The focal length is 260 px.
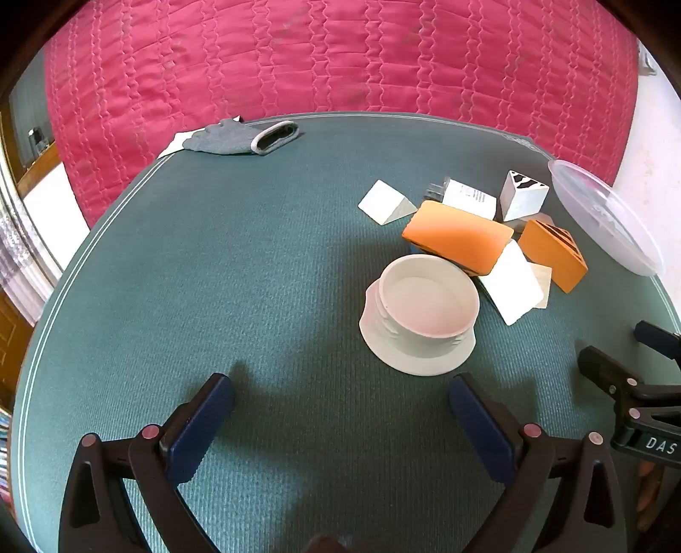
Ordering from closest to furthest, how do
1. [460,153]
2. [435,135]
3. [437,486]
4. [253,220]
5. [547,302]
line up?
[437,486], [547,302], [253,220], [460,153], [435,135]

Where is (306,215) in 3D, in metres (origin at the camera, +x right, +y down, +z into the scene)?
(-0.027, -0.063, 0.190)

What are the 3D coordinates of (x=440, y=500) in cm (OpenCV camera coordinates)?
(4.1, 8.3, 7.9)

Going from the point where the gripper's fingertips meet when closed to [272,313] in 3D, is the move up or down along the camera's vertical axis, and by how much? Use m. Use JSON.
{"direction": "up", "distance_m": 0.027}

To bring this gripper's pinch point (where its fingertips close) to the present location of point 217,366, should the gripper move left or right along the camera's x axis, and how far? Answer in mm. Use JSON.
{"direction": "left", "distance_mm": 63}

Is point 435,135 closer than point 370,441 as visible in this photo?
No

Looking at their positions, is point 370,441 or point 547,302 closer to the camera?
point 370,441

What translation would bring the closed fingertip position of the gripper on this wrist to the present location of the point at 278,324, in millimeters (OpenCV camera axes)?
(-33, -22, 3)

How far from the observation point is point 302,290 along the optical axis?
147mm

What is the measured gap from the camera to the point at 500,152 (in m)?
0.31

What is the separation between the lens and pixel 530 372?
4.40 inches

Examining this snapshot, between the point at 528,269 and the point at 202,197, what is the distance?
0.903 feet

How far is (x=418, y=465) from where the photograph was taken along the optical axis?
90 millimetres

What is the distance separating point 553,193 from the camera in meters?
0.24

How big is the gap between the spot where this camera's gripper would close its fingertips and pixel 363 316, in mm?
28

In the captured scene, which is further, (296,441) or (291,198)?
(291,198)

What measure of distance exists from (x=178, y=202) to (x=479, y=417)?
0.973 ft

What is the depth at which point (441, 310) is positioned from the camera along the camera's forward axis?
0.382ft

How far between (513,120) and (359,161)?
0.48m

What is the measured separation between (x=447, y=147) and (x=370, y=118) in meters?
0.16

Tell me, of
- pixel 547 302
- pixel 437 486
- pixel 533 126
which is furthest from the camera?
pixel 533 126

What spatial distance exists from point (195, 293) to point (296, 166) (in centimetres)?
17.5

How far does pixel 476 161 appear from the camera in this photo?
270 millimetres

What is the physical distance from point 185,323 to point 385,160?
0.25m

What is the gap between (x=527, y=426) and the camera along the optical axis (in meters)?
0.06

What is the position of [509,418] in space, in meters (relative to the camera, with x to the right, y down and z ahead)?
(0.056, 0.040, 0.069)

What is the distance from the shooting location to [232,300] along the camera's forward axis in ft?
0.47
